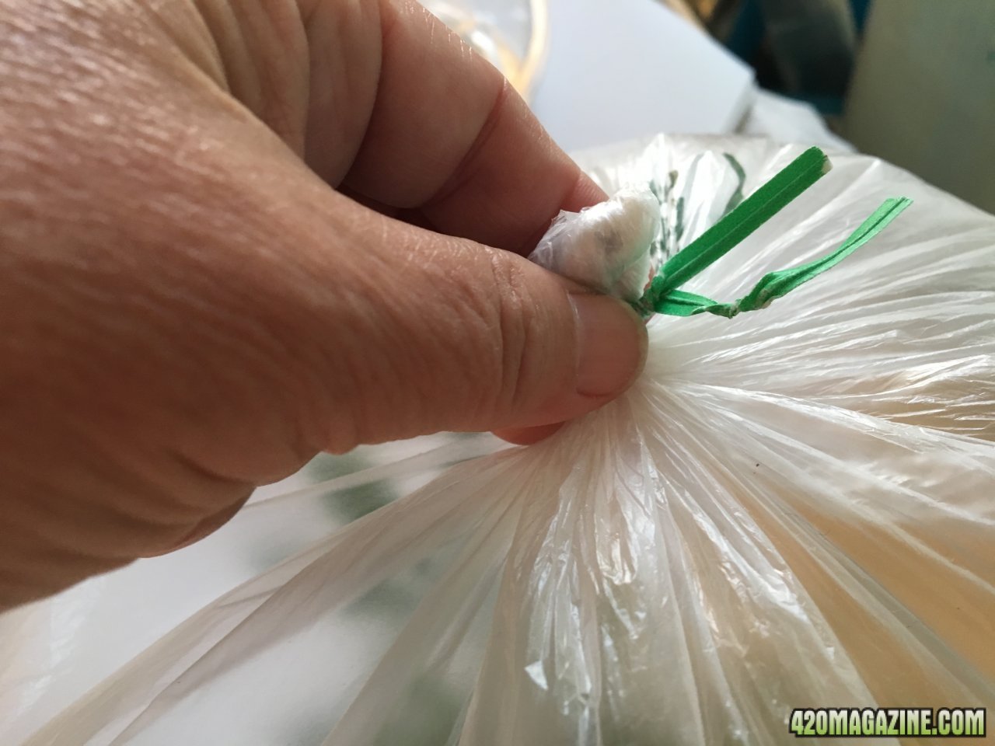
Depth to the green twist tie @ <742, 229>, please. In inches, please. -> 5.8
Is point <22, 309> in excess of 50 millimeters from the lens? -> Yes
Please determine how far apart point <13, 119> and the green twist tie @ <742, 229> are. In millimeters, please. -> 92
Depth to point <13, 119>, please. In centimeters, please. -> 11.2
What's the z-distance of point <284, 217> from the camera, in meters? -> 0.121
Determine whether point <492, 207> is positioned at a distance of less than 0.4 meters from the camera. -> Yes
